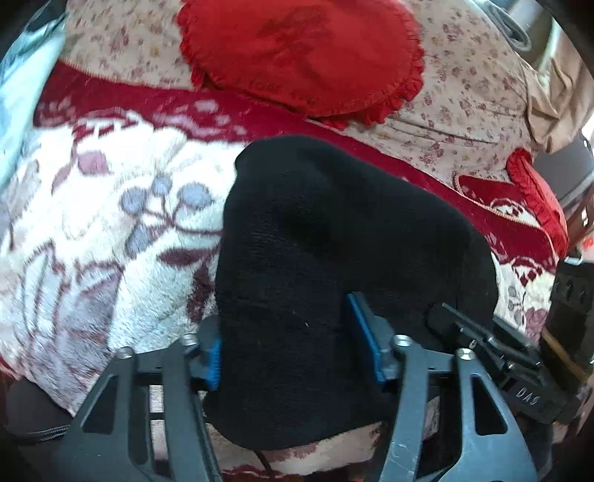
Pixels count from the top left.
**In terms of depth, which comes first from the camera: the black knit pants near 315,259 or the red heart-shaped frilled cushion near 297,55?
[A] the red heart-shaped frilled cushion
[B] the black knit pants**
B

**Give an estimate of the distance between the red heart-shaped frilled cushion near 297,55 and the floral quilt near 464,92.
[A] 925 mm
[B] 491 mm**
B

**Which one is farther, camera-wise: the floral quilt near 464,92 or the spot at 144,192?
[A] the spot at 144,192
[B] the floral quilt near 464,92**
B

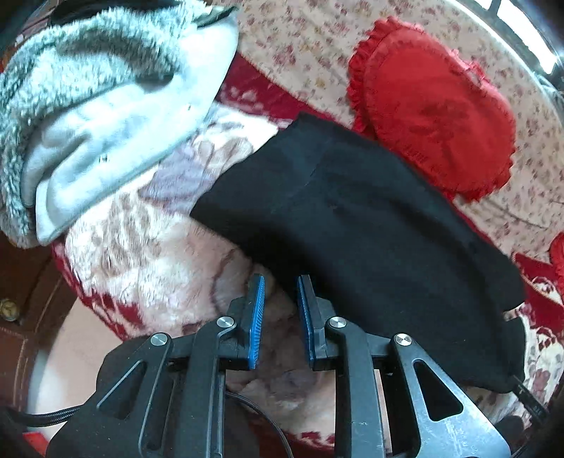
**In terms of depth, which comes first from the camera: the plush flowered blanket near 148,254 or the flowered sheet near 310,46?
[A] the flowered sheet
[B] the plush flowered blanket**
B

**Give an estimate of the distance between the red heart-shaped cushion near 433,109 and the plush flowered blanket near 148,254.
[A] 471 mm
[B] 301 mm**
A

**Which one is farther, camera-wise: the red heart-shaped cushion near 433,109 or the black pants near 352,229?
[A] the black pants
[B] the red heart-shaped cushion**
B

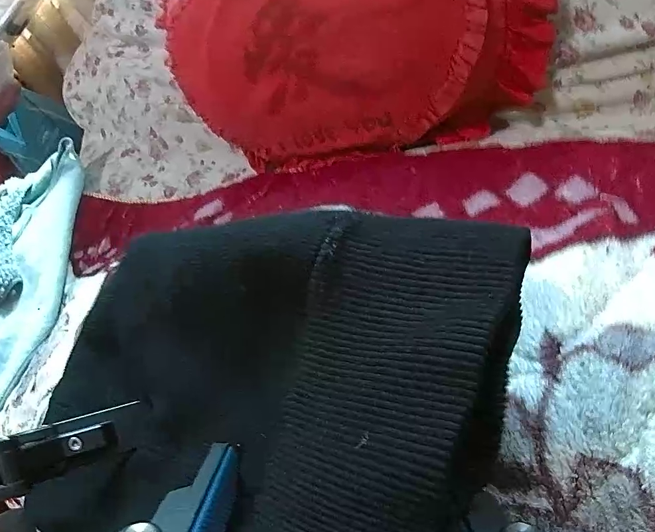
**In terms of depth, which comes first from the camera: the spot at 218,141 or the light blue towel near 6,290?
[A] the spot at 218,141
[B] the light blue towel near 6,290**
B

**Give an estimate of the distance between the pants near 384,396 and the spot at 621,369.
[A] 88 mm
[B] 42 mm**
A

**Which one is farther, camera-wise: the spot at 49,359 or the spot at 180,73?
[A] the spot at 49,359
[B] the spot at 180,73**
B

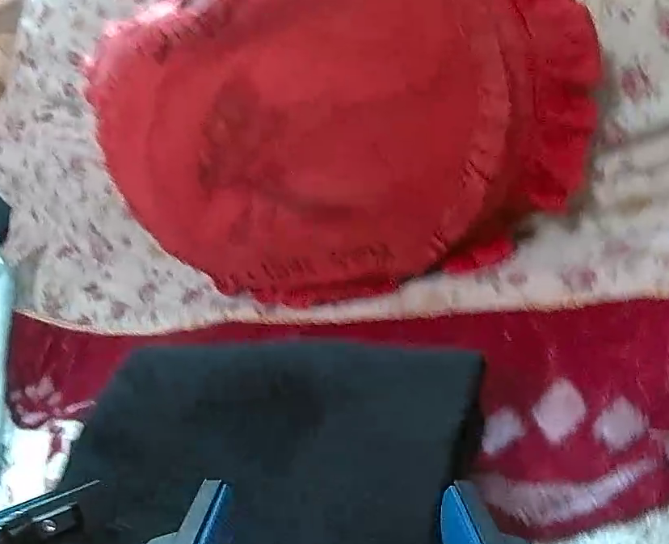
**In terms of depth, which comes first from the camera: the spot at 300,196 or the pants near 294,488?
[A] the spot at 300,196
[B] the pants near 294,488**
B

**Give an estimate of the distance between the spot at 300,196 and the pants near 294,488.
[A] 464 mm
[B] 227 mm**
B

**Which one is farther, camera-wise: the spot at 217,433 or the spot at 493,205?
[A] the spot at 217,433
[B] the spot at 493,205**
B

